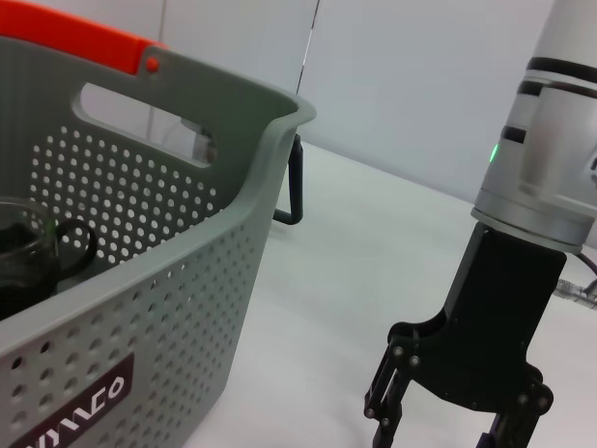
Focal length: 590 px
- Report the depth value at the point at (x=270, y=27).
A. 81.1 cm
B. 39.2 cm
C. 9.2 cm
D. 19.0 cm
- A
- dist the point at (x=181, y=107) to the point at (x=401, y=374)?
A. 12.2 cm
B. 20.8 cm
- B
- Find the depth of the point at (x=181, y=107).
A. 24.4 cm
B. 55.8 cm
C. 16.1 cm
D. 36.9 cm
- D
- Could you estimate how much farther the point at (x=401, y=374) is from the camera than the point at (x=139, y=363)?
A. 9.5 cm
B. 5.6 cm
C. 16.1 cm
- B
- What's the distance from my viewpoint to the point at (x=184, y=436)?
A. 32.0 cm
B. 149.1 cm
C. 69.1 cm
- A
